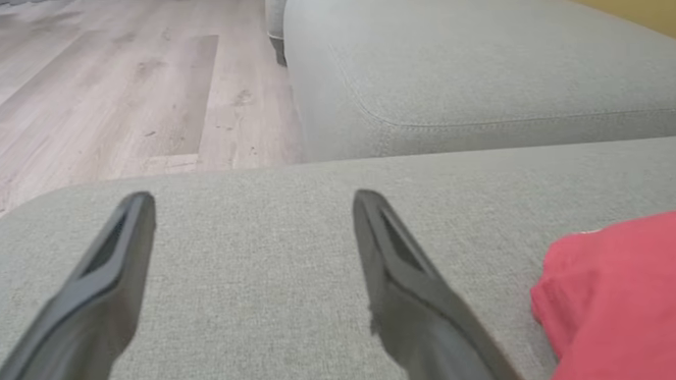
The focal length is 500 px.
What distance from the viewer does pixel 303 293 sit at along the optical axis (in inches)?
11.40

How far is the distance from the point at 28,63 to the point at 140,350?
7.078 feet

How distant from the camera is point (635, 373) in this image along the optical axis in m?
0.195

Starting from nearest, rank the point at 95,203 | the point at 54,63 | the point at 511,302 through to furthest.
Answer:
the point at 511,302
the point at 95,203
the point at 54,63

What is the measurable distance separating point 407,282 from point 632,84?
27.12 inches

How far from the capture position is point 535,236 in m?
0.335

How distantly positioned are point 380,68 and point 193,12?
2.293 m

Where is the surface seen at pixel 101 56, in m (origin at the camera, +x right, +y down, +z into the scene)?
(-1.007, -0.574, 1.979)

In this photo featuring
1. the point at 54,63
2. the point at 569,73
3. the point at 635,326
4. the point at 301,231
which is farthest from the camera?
the point at 54,63

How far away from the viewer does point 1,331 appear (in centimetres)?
26.7

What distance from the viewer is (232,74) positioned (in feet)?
5.728

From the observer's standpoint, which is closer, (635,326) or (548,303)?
(635,326)

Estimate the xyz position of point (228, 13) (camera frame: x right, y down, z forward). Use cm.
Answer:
(-58.6, -95.6, 259.8)

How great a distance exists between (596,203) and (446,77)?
1.098ft

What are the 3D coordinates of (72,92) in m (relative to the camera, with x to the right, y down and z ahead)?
(-0.930, -0.346, 1.617)

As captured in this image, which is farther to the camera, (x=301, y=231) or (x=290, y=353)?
(x=301, y=231)

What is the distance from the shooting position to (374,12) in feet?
3.175

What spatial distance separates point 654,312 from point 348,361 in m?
0.127

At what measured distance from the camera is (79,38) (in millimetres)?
2261

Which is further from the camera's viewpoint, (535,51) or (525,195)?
(535,51)

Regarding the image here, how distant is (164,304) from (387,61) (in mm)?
549

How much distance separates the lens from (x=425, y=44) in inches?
30.27

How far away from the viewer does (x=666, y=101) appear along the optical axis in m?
0.644
